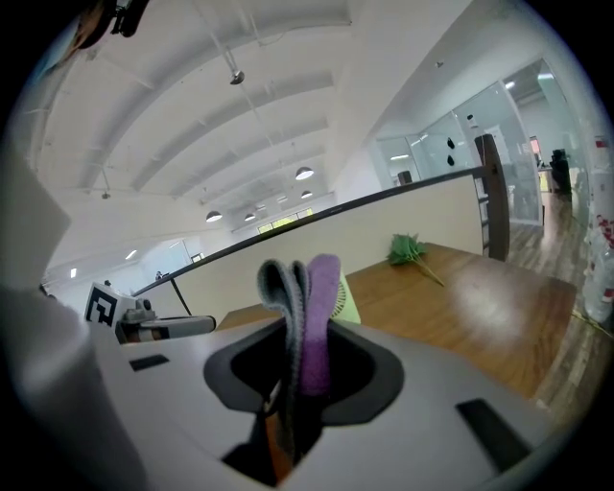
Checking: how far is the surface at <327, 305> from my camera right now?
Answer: It's about 0.095 m away.
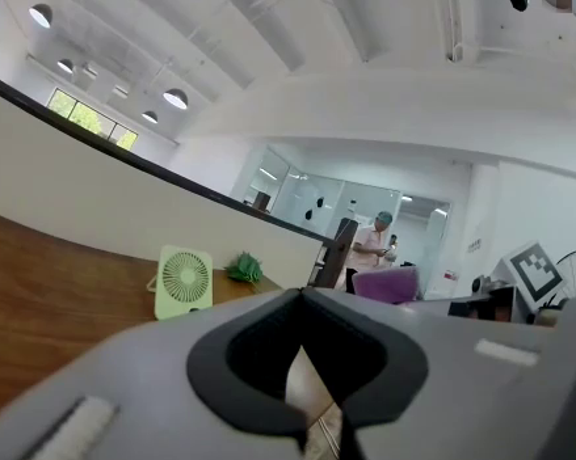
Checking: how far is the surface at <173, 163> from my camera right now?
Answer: It's about 5.082 m away.
